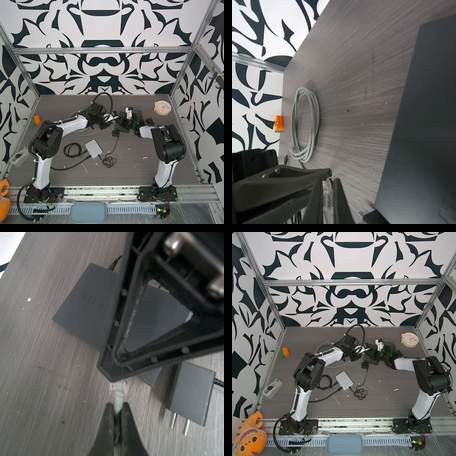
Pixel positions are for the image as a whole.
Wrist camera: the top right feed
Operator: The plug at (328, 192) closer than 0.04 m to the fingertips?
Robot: yes
